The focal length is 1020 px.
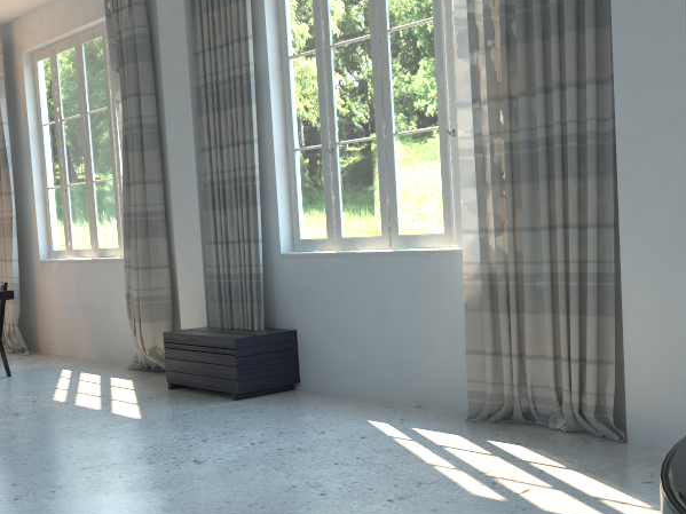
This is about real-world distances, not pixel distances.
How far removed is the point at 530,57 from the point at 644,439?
1.93m

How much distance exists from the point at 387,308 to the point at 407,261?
0.34 metres

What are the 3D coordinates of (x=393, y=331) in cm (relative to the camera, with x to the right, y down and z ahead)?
(30, 45, 605)

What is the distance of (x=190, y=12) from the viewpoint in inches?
291

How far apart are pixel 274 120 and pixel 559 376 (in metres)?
2.82

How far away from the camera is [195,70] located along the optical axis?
7327 millimetres

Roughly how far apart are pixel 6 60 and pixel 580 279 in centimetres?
720

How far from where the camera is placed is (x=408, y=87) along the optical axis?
235 inches

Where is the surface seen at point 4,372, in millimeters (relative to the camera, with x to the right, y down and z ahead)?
(-2908, 993, 8683)

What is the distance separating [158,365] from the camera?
26.5 ft

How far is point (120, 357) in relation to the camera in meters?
8.77

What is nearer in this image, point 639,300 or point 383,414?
point 639,300

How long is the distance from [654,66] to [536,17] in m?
0.74

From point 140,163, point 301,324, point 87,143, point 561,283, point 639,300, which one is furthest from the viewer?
point 87,143

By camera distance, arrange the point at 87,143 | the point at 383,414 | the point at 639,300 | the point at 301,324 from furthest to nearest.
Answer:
the point at 87,143 > the point at 301,324 > the point at 383,414 > the point at 639,300

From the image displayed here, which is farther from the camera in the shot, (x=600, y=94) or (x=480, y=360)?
(x=480, y=360)

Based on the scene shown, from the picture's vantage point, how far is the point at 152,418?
6071mm

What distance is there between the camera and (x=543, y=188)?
4.98 metres

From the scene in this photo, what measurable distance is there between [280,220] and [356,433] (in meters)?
2.03

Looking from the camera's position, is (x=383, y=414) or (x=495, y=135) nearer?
(x=495, y=135)

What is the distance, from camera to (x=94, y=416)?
246 inches

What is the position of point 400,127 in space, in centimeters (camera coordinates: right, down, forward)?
(34, -76, 604)

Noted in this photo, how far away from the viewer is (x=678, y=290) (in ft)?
14.5
